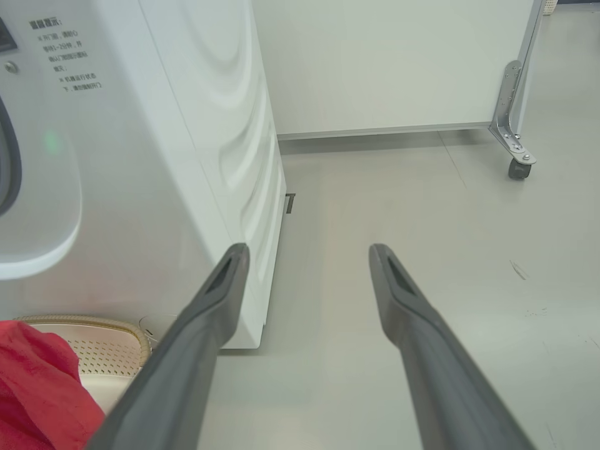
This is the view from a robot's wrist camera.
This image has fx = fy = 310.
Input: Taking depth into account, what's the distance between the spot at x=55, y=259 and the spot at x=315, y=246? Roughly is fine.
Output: 46 cm
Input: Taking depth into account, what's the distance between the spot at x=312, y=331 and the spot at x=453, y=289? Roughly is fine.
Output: 26 cm
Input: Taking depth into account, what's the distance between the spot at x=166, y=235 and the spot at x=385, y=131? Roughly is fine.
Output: 78 cm
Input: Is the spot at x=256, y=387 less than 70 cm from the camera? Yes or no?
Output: yes
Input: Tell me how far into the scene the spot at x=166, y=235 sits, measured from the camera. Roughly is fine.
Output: 30 cm
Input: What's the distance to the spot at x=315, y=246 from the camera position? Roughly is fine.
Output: 67 cm
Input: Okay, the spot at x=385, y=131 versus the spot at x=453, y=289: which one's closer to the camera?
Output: the spot at x=453, y=289
